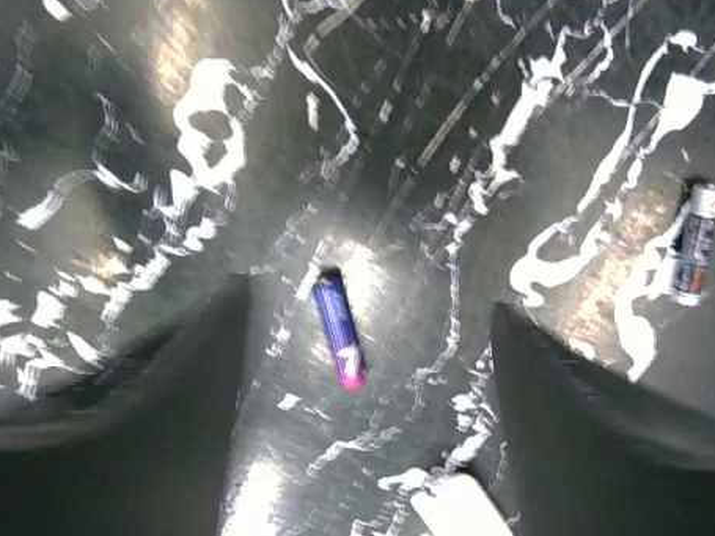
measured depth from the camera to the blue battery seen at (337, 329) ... 228 millimeters
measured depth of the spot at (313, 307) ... 235 millimeters
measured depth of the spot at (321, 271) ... 229 millimeters
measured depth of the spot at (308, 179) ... 217 millimeters
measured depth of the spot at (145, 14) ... 202 millimeters
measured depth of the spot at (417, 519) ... 266 millimeters
